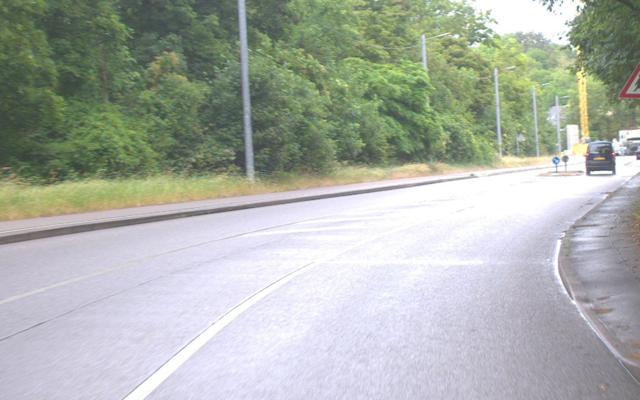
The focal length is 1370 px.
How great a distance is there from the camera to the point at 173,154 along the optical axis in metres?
45.9

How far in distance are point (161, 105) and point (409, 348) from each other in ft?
121

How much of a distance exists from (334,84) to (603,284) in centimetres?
5022

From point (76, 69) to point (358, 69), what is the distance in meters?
34.1

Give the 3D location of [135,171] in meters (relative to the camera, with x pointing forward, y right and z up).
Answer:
(43.92, -5.94, 0.93)

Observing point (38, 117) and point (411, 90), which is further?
point (411, 90)

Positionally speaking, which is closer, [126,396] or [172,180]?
[126,396]

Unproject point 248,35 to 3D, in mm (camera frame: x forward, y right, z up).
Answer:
(57136, -3012, 6841)

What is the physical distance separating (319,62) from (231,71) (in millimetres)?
13818

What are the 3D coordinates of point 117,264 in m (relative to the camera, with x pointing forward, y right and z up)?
(18.52, -2.74, -0.87)

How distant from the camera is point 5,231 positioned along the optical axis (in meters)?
24.5

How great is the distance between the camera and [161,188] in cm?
3949

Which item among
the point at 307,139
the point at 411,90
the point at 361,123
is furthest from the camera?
the point at 411,90

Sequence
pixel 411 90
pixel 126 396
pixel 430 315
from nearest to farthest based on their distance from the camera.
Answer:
pixel 126 396 < pixel 430 315 < pixel 411 90

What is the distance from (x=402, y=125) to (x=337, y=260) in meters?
57.9

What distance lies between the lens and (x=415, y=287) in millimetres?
16259

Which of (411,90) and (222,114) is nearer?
(222,114)

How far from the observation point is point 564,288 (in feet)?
53.1

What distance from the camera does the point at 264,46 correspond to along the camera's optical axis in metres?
59.1

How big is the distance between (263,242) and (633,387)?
14.0m

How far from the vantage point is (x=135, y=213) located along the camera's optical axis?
105 feet

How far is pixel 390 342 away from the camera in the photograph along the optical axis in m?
11.5

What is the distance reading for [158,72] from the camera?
160 ft
